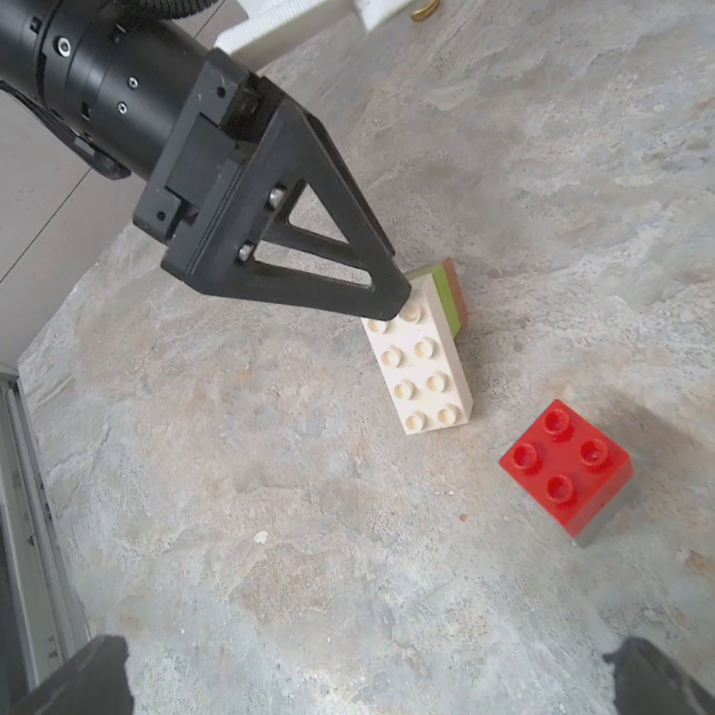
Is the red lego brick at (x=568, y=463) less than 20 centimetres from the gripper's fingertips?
Yes.
